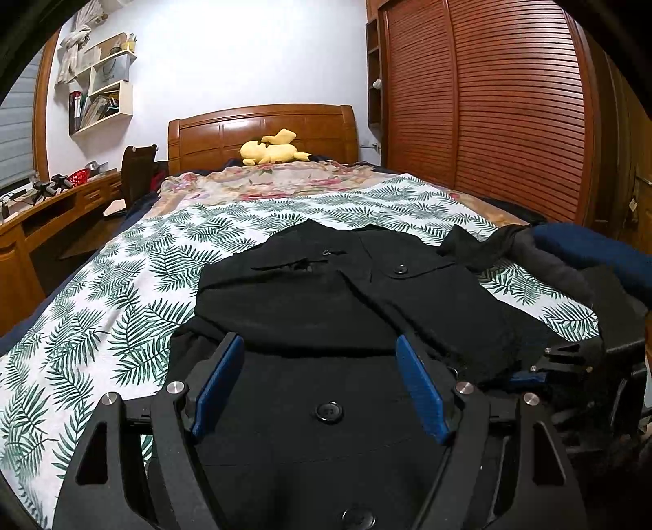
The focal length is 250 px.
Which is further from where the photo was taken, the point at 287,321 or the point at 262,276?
the point at 262,276

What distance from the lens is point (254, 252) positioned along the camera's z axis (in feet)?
1.406

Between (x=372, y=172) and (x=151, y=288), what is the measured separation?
1.218m

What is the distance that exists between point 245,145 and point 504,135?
1.397 meters

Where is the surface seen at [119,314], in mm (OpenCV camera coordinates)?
(-305, 59, 291)

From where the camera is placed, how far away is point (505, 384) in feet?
0.522

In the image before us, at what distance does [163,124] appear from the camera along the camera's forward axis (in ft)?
4.206

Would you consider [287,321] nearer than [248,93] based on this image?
Yes

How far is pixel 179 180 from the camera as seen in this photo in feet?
3.978

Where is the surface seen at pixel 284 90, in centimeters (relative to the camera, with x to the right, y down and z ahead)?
(-24.5, -131.0, 142.1)

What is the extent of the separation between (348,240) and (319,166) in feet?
3.482

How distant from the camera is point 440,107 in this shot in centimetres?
88.1

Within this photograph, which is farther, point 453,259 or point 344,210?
point 344,210

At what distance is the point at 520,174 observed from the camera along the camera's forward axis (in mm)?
599

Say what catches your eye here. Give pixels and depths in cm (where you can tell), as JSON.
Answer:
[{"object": "leaf-print bedspread", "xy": [102, 310]}, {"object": "coat button", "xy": [328, 412], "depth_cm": 17.8}, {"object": "wooden headboard", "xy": [261, 131], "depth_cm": 145.6}]

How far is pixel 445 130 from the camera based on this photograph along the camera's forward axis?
2.965 ft

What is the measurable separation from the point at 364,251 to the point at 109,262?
59.5 centimetres

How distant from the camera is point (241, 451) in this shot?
0.475ft
